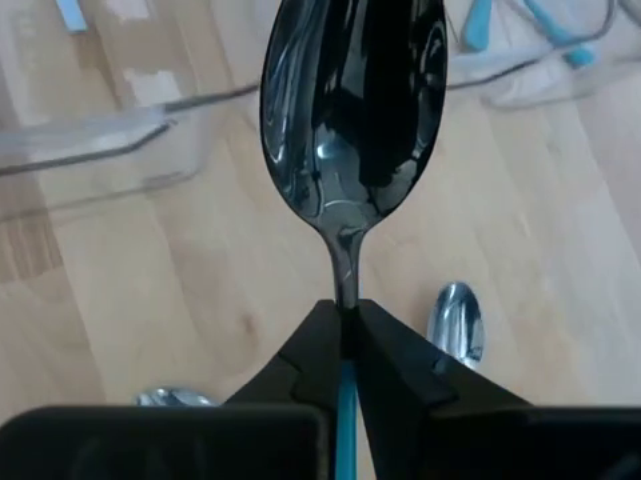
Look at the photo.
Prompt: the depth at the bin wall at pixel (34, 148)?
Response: About 0.196 metres.

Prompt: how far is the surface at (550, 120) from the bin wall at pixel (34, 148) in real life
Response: About 0.339 metres.

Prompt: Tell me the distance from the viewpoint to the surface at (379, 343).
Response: About 0.079 metres.

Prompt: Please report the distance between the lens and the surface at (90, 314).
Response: About 0.193 metres.

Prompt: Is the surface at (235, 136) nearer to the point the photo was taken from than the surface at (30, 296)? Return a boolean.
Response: False

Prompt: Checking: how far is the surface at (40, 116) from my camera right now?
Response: About 0.200 metres.

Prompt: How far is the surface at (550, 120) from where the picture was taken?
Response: About 0.331 metres.

